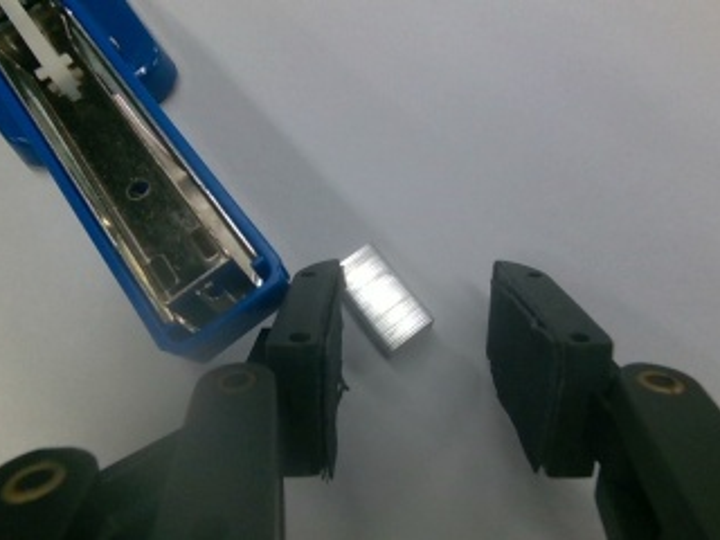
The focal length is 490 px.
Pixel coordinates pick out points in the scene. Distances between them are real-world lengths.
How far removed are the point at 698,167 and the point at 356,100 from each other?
9.2 cm

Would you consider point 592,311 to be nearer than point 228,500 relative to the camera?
No

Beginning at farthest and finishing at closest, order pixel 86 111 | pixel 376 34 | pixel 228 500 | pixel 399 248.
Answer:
1. pixel 376 34
2. pixel 399 248
3. pixel 86 111
4. pixel 228 500

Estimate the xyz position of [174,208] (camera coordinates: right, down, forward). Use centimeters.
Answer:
(-3.3, -1.1, 8.8)

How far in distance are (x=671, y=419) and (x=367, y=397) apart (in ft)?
0.22

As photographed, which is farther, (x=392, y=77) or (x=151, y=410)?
(x=392, y=77)

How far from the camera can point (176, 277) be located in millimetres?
82

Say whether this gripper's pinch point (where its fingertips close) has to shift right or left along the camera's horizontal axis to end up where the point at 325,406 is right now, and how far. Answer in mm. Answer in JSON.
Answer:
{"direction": "left", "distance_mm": 17}

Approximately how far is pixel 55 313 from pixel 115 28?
83 mm

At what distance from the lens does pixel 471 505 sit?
0.10 metres

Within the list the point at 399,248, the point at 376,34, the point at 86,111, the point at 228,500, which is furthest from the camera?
the point at 376,34

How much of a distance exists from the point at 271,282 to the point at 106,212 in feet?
0.12

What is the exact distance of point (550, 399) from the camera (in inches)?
2.71

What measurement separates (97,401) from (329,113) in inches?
3.71

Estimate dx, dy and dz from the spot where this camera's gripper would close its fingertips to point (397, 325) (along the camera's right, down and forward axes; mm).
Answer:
(-3, 6, -1)

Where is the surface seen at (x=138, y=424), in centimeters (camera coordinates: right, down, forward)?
(-5.1, 3.6, 11.4)

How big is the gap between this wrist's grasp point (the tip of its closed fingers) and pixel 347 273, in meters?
0.02

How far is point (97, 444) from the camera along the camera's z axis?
4.44 inches

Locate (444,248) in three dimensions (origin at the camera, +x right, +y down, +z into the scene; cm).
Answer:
(2.1, -0.5, 12.2)

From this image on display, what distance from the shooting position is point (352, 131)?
13.5 centimetres

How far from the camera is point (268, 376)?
69mm

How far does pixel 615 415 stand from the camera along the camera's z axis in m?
0.06

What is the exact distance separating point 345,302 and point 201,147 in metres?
0.06

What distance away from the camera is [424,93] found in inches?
5.40

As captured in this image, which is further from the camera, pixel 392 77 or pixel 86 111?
pixel 392 77

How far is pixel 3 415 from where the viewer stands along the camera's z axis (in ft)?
0.38

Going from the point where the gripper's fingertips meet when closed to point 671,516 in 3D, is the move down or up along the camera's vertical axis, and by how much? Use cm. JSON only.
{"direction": "down", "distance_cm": 1.8}
